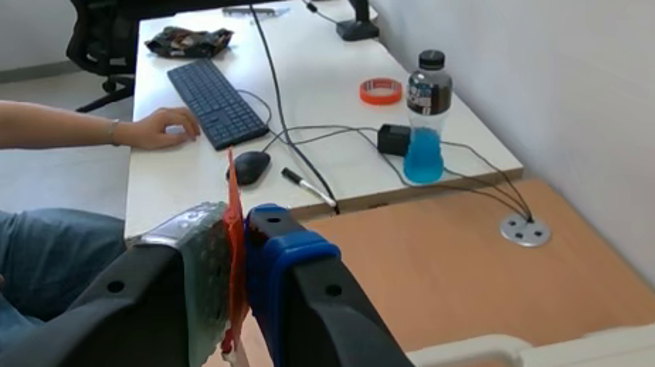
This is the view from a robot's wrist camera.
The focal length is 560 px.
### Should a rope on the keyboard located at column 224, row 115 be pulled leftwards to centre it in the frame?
no

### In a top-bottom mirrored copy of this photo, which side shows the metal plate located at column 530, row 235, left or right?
right

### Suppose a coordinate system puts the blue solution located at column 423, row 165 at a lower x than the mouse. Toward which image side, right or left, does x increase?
left

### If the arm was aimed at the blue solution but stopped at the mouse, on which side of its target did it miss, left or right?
left

